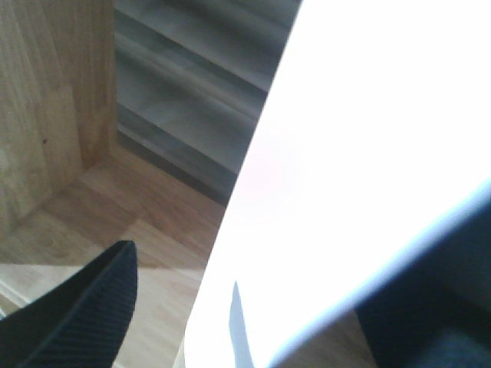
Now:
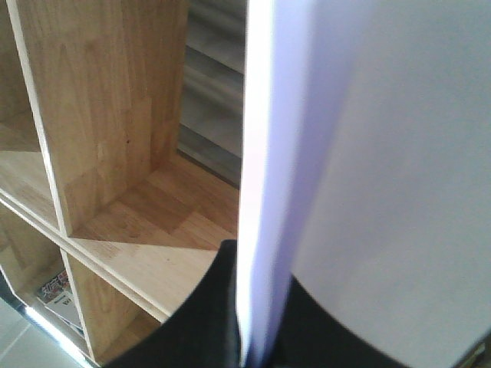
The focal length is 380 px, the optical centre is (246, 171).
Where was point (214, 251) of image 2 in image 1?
[161, 271]
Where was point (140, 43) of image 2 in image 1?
[42, 17]
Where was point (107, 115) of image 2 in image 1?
[6, 114]
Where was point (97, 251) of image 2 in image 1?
[13, 278]
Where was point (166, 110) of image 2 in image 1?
[95, 98]
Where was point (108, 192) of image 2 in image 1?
[25, 202]
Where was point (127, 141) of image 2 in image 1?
[43, 141]
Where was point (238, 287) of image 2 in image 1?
moved
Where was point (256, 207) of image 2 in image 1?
moved
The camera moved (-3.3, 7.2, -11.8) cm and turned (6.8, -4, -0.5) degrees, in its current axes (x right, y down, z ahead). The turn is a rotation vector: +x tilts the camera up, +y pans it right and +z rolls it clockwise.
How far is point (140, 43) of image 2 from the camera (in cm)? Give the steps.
In image 1: (42, 17)
Lens distortion: small
Without the rotation = (42, 17) rotated by (-6.8, 4, 0.5) degrees = (83, 70)
Shift in x = 83 - 140 = -57 px
Pixels from centre = 83 - 246 = -163 px
Depth = (focal length * move right - pixels from centre * move ahead) / shift = (380 * (-3.3) - (-163) * (-11.8)) / (-57) = (-1254 - 1923.4) / (-57) = -3177.4 / (-57) = 55.7 cm
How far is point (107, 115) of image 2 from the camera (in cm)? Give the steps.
In image 1: (6, 114)
Lens distortion: small
Without the rotation = (6, 114) rotated by (-6.8, 4, 0.5) degrees = (44, 159)
Shift in x = 44 - 107 = -63 px
Pixels from centre = 44 - 246 = -202 px
Depth = (focal length * move right - pixels from centre * move ahead) / shift = (380 * (-3.3) - (-202) * (-11.8)) / (-63) = (-1254 - 2383.6) / (-63) = -3637.6 / (-63) = 57.7 cm
